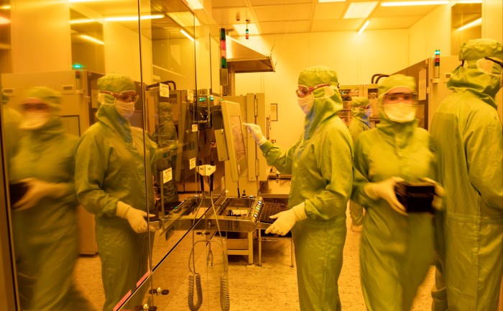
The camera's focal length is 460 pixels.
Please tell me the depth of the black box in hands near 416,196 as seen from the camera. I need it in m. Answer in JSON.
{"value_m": 2.250}
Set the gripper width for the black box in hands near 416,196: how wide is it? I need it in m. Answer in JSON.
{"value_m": 0.193}
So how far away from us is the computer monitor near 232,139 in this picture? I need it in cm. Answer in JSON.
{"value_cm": 282.0}
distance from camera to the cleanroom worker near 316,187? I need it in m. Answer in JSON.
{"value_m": 2.613}
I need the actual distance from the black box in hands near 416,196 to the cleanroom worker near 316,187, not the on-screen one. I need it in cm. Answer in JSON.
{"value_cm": 56.6}
